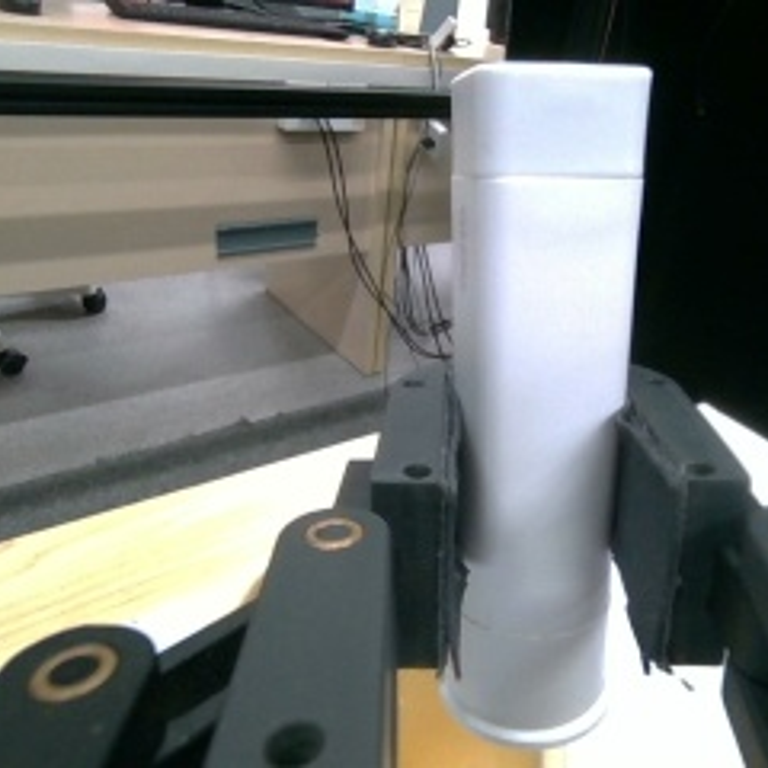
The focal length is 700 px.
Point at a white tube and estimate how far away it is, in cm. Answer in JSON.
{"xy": [548, 120], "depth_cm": 7.9}
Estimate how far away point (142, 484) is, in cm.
126.7
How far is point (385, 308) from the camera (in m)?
1.613
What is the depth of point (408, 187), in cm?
149.7
